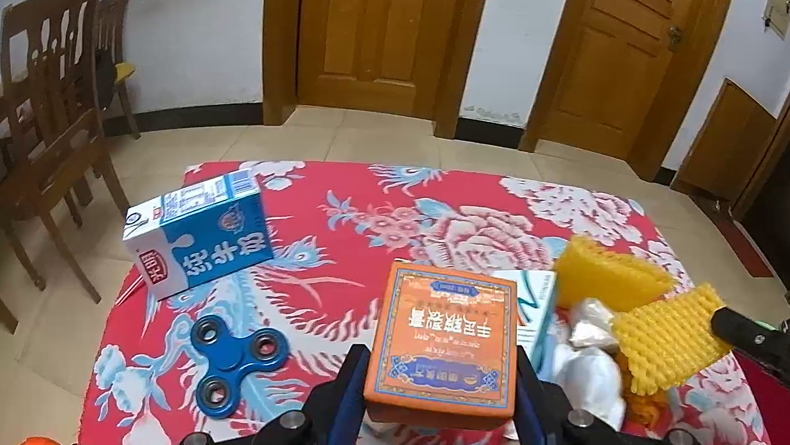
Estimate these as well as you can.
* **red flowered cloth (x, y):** (355, 207)
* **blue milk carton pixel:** (203, 235)
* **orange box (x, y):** (445, 342)
